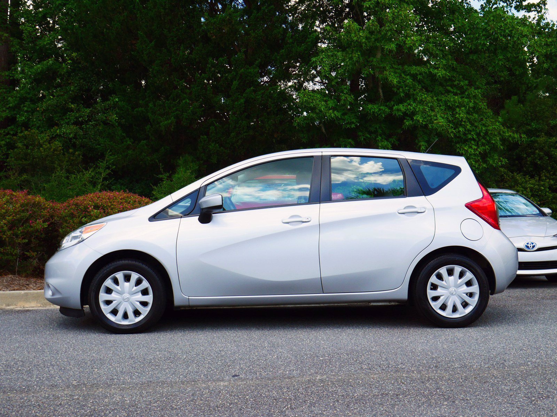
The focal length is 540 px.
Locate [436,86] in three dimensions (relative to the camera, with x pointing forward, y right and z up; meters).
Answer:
(18.16, 5.36, 4.16)

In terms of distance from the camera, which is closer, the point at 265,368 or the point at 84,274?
the point at 265,368

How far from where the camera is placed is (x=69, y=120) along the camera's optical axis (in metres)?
21.5

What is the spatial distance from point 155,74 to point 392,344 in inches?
646

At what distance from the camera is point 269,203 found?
5.35m

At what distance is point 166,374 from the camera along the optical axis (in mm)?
3947

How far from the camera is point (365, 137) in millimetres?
18641

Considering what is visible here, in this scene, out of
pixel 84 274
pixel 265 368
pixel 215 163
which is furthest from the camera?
pixel 215 163

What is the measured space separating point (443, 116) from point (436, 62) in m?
2.20

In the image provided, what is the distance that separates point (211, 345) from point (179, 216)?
1326 mm

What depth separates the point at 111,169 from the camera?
21.2 metres

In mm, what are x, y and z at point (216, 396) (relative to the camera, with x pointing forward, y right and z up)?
(3463, -404, -1220)

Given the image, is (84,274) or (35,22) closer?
(84,274)

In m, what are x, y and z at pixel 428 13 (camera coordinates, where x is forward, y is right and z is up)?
(19.73, 5.51, 7.21)

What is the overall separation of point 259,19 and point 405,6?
5.73 metres

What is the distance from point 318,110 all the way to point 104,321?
13.4 m

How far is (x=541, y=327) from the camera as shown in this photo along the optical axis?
535 centimetres

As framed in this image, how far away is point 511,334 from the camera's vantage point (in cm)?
510

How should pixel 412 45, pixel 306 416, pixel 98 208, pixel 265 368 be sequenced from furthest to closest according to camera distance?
pixel 412 45 > pixel 98 208 > pixel 265 368 > pixel 306 416

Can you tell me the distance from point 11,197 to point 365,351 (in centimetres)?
592

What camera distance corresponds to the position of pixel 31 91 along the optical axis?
21922 mm

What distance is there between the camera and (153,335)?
16.9ft
